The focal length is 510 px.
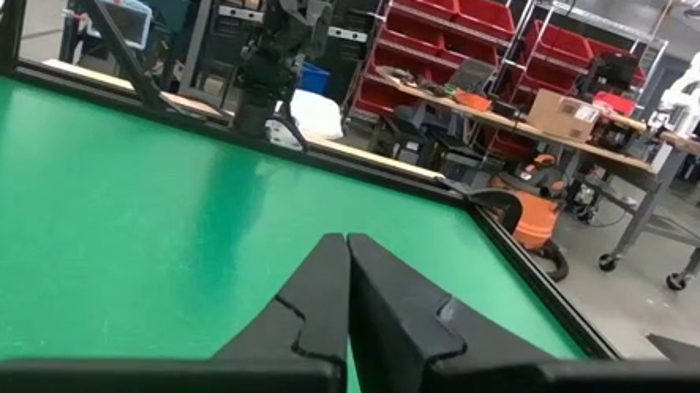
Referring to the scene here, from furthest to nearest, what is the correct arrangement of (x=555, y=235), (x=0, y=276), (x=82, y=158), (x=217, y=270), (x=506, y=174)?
(x=555, y=235) → (x=506, y=174) → (x=82, y=158) → (x=217, y=270) → (x=0, y=276)

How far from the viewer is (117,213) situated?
1.427 feet

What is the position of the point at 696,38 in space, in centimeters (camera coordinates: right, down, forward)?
(316.7, -146.7, 499.3)

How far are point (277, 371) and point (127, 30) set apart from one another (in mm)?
2496

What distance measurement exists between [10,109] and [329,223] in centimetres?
38.9

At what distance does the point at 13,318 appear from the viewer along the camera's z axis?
28.9 cm

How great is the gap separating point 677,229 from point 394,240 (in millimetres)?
3610

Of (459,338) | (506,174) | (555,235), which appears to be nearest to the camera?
(459,338)

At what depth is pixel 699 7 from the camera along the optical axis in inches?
192.82

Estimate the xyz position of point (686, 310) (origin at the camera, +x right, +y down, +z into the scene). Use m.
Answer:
(1.984, 0.670, 3.317)

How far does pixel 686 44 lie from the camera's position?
4.999m

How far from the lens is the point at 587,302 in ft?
9.444

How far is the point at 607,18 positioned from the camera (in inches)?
191.07

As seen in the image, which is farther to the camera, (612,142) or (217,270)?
(612,142)

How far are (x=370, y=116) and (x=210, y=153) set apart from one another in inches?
117.08

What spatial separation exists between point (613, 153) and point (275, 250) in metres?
3.226

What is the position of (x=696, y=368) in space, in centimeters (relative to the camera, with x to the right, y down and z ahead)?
(2.4, 1.2, 3.9)

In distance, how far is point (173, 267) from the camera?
397mm

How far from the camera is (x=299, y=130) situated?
754 millimetres

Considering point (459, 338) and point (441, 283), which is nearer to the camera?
point (459, 338)

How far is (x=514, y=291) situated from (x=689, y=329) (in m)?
3.015

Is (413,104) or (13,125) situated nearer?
(13,125)

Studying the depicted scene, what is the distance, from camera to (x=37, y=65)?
674 mm
